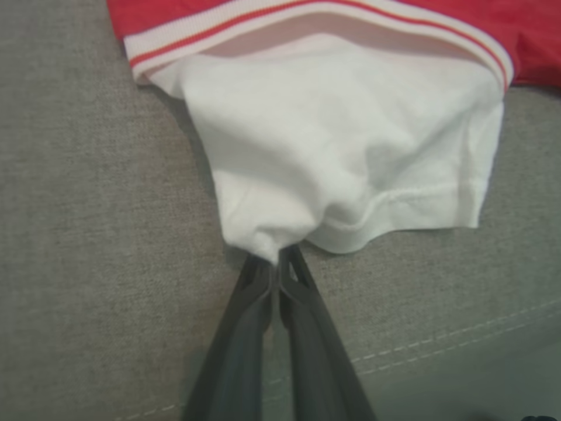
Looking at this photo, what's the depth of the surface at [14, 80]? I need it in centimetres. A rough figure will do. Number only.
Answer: 10
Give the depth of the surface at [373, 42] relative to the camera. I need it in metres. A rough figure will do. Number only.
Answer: 0.11
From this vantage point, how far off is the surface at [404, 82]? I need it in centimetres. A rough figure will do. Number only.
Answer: 10
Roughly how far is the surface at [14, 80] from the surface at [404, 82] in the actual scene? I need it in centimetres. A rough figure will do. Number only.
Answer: 14
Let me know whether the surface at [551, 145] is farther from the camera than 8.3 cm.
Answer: Yes.
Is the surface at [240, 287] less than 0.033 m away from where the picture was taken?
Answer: No.
